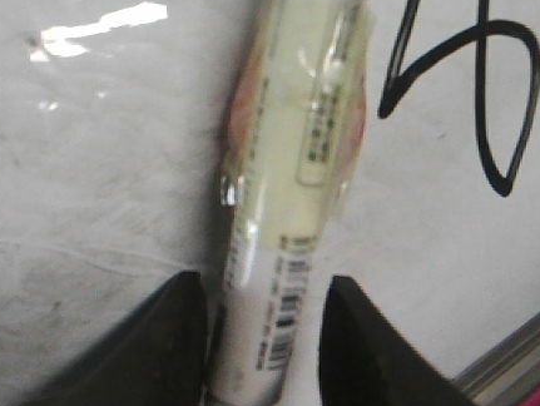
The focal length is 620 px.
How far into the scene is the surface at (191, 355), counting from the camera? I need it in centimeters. 10.1
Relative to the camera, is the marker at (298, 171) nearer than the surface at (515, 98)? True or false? True.
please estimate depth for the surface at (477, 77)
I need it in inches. 6.0
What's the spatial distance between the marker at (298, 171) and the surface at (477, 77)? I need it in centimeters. 7.2
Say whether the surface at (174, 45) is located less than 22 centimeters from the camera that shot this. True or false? True.
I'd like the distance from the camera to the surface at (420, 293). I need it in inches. 6.4
